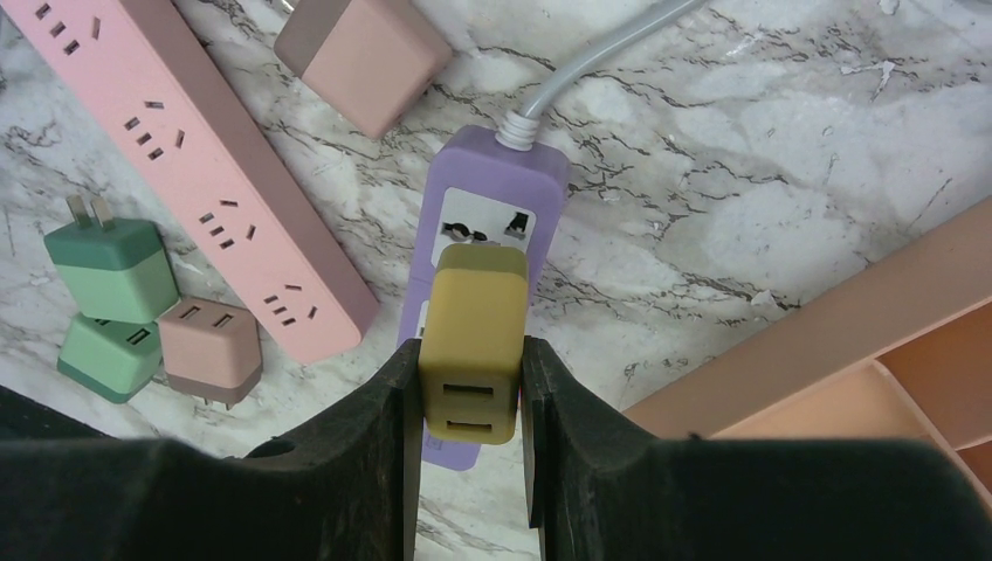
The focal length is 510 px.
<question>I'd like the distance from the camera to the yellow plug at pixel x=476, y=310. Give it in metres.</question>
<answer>approximately 0.13 m</answer>
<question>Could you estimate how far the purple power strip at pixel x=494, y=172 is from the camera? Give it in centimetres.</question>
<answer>approximately 17 cm</answer>
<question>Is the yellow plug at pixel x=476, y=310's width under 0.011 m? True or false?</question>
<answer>false</answer>
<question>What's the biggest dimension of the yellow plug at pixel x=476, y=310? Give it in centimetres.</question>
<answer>approximately 6 cm</answer>
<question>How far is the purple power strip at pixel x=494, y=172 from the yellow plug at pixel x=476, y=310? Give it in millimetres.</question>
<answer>approximately 61 mm</answer>
